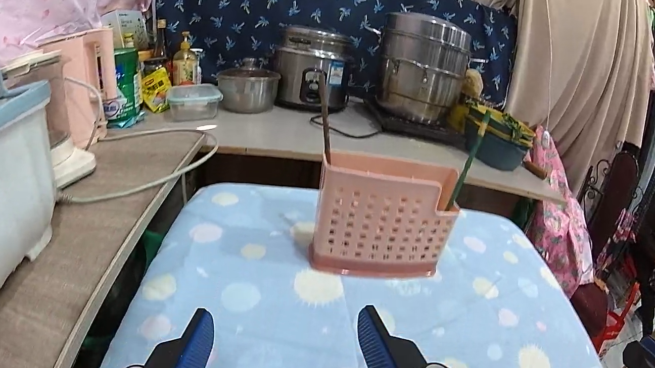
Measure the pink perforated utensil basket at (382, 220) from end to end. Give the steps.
Actual span ≈ 15.7 cm
Edge pixels: (376, 276), (395, 158)
Span in the image = √((395 - 376)² + (276 - 158)²) = 120 px
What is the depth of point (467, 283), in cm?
39.6
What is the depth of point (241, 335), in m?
0.314
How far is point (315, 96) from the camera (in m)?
0.847
